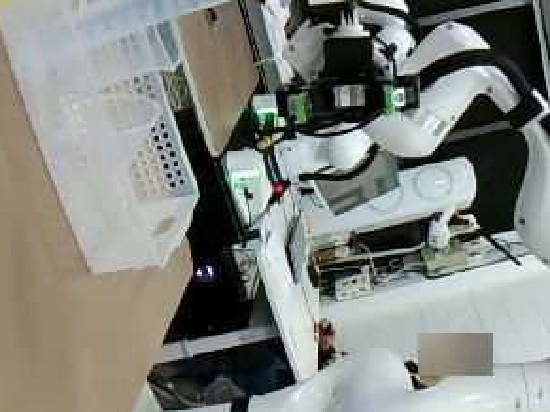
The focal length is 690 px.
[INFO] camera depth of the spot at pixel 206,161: 1.98 m
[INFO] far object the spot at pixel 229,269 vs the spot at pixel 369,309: The spot at pixel 369,309
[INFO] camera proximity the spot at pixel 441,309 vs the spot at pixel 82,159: The spot at pixel 82,159
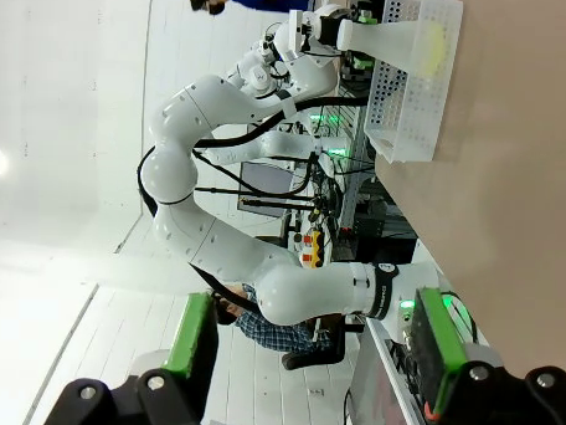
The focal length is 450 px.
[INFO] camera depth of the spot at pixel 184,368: 0.11 m
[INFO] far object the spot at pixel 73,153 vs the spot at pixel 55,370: The spot at pixel 73,153
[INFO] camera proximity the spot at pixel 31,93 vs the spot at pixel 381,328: The spot at pixel 381,328
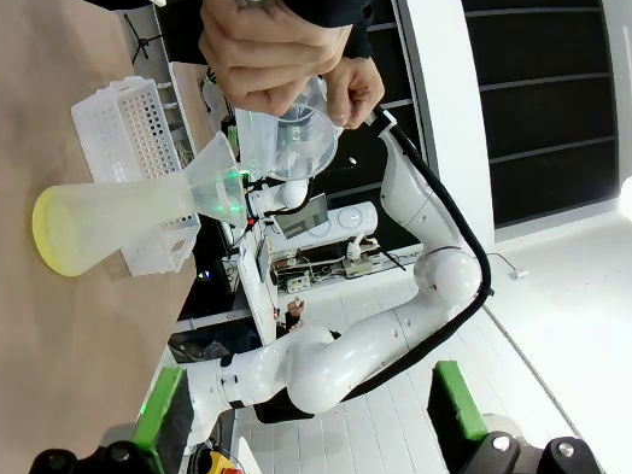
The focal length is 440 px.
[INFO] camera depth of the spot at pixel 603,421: 2.36 m
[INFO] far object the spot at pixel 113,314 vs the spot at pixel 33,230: The spot at pixel 113,314
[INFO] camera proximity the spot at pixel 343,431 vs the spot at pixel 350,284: The spot at pixel 343,431
